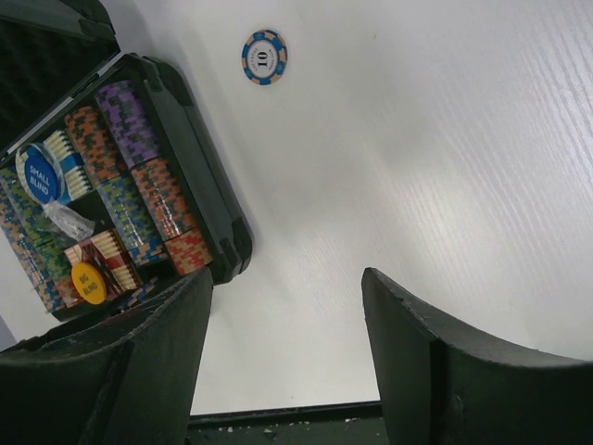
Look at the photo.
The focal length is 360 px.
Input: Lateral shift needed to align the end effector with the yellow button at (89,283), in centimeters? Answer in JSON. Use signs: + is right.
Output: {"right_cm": -21.4}
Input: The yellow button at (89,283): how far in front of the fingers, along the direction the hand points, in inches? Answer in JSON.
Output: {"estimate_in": 4.6}
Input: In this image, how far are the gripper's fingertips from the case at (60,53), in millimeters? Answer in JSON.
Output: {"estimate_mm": 284}
